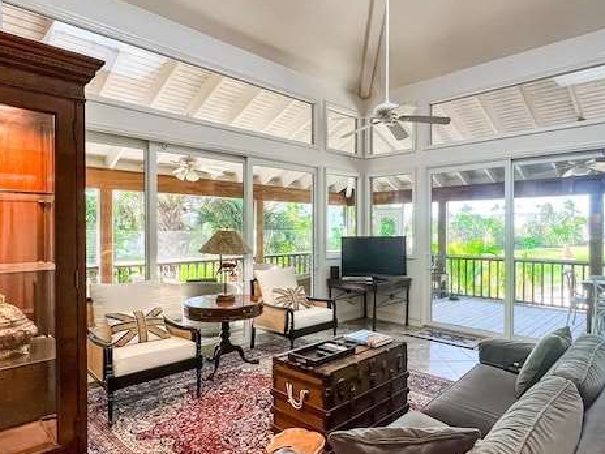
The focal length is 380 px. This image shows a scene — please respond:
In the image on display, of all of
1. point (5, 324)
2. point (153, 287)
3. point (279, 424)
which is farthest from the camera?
point (153, 287)

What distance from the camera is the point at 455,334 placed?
4756 mm

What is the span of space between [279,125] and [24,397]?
395 cm

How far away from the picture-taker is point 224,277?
4.35m

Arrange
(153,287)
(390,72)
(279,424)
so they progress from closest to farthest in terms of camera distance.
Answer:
(279,424) < (153,287) < (390,72)

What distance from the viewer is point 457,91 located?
484 centimetres

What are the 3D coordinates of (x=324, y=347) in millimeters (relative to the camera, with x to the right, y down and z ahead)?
(170, 877, 2713)

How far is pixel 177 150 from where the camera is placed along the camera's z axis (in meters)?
4.22

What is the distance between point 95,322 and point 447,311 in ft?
13.8

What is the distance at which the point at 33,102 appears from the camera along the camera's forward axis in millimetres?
1648

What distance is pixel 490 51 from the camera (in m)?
4.40

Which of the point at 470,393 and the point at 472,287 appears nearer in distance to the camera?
the point at 470,393

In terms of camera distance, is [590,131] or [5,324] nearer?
[5,324]

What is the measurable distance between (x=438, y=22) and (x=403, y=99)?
130 cm

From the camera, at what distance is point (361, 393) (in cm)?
246

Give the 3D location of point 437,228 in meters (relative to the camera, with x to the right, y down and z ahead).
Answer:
(1.95, 0.03, 5.17)

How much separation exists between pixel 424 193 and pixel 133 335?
3.94m

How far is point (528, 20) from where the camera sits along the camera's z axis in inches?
152

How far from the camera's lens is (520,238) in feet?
14.4

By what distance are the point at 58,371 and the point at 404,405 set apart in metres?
2.23

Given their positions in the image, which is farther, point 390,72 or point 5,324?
point 390,72

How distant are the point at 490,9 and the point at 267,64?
8.62 feet

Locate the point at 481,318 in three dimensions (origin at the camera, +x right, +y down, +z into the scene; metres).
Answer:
(2.50, 1.27, 4.92)
